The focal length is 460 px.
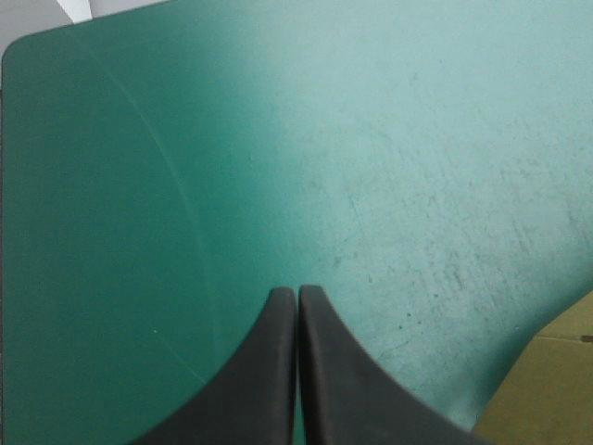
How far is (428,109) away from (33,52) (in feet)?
1.445

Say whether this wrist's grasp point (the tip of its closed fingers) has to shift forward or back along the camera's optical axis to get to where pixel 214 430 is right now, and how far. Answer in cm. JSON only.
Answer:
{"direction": "back", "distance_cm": 6.0}

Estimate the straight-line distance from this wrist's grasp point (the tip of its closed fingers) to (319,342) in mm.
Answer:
33

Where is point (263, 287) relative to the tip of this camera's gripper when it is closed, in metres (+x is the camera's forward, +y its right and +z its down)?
(0.296, -0.028, 0.049)

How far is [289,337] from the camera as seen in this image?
0.302 feet

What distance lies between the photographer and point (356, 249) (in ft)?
1.384

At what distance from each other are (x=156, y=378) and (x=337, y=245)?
196 mm

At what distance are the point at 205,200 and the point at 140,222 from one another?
0.066 metres

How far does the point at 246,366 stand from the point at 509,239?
39.2 cm

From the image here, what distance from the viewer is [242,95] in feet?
1.593

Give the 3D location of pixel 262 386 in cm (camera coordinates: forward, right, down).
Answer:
(7.3, -0.5, 3.0)

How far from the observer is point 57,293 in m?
0.430

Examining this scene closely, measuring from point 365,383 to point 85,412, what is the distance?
400mm

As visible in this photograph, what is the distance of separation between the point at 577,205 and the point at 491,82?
0.145 m

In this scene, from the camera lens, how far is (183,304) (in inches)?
16.41

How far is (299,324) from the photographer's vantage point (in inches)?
3.89

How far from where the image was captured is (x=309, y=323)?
0.095 m

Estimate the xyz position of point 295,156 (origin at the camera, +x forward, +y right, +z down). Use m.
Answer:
(0.458, 0.002, -0.044)

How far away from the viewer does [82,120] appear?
49.1 cm

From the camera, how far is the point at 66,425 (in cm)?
39.1

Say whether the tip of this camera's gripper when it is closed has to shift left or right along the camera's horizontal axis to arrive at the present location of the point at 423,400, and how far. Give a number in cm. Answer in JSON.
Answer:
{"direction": "right", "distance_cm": 10.5}

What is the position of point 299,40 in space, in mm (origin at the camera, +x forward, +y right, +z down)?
(502, 7, -174)
